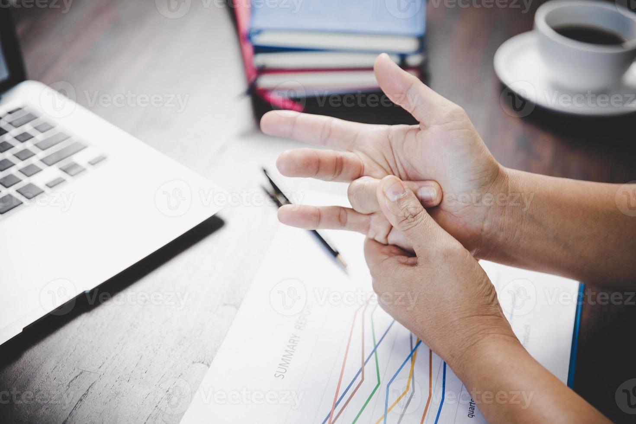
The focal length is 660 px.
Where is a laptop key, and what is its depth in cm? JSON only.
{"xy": [63, 153], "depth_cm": 50.0}
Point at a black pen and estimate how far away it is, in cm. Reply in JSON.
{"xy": [285, 201], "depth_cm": 50.6}
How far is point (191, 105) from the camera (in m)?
0.584
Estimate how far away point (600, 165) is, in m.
0.534
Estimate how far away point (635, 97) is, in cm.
56.7
